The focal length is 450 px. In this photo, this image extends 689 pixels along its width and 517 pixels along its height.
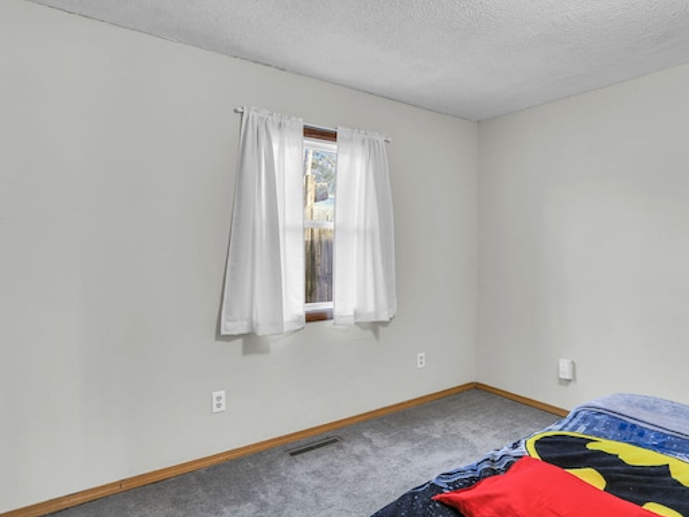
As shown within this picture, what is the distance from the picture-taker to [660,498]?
1.21 metres

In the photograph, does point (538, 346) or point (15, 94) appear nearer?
point (15, 94)

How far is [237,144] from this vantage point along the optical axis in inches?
111

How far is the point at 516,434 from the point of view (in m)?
2.99

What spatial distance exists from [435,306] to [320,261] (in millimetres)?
1134

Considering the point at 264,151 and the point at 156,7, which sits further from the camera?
the point at 264,151

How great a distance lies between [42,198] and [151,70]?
0.89 meters

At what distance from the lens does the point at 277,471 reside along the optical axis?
259cm

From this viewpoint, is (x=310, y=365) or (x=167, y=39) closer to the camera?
(x=167, y=39)

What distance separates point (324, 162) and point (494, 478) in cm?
247

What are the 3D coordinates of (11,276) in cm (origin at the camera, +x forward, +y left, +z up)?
(221, 155, -9)

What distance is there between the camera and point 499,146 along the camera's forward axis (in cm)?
383

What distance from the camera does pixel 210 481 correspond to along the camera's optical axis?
8.25 ft

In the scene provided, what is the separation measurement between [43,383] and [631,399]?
9.15 feet

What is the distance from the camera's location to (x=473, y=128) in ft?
13.2

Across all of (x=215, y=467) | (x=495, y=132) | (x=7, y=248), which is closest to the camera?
(x=7, y=248)

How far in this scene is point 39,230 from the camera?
2273 mm

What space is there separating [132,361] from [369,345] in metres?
1.60

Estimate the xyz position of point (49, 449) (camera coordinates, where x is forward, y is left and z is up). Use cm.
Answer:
(228, 142, -92)

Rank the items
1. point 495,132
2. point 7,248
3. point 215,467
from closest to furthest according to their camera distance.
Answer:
point 7,248 → point 215,467 → point 495,132

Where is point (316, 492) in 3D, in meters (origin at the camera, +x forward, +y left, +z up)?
(2.36, 0.14, -1.22)

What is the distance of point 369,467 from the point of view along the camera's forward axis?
2604 millimetres

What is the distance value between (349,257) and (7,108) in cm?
203
